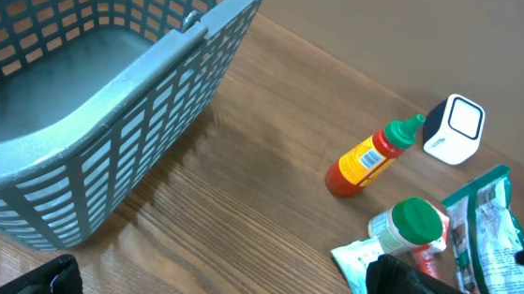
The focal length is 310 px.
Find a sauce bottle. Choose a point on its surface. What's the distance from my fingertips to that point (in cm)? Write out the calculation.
Where the fingertips would meet: pixel (226, 271), depth ≈ 9.5 cm
Sauce bottle: pixel (366, 161), depth ≈ 43.8 cm
Ahead = object depth - fingertip depth = 43.8 - 9.5 = 34.3 cm
Right of the fingertips ≈ 19.9 cm
Down from the fingertips ≈ -3.7 cm
Straight-line distance = √(ahead² + right² + down²) = √(34.3² + 19.9² + (-3.7)²) = 39.8 cm
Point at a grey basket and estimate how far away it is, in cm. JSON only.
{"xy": [74, 77], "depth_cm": 45.4}
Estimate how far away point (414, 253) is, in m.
0.500
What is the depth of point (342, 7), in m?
0.659
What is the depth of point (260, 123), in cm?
55.3
